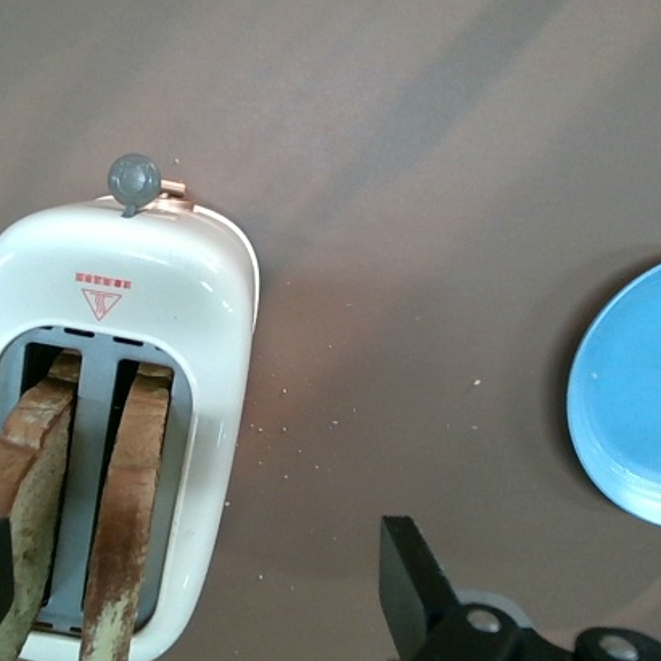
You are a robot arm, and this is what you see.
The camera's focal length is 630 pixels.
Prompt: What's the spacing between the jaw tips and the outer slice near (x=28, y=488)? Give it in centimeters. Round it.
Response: Approximately 10 centimeters.

